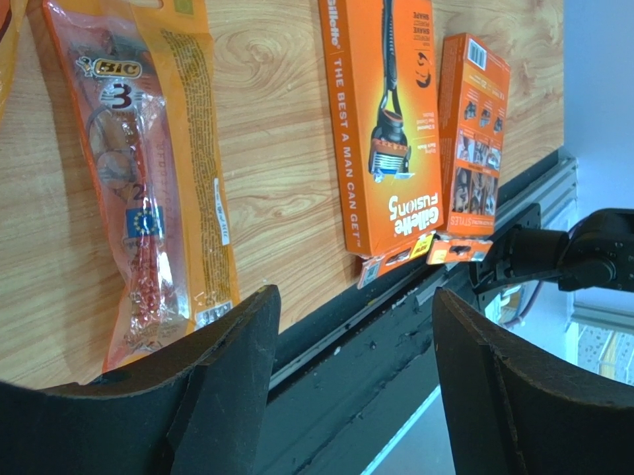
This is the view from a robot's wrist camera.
the spot at pixel x=2, y=70 z-depth	15.5 centimetres.
the spot at pixel x=84, y=159 camera range	19.3 centimetres.
which farther the spot at pixel x=384, y=121 vs the spot at pixel x=53, y=342	The spot at pixel x=384, y=121.
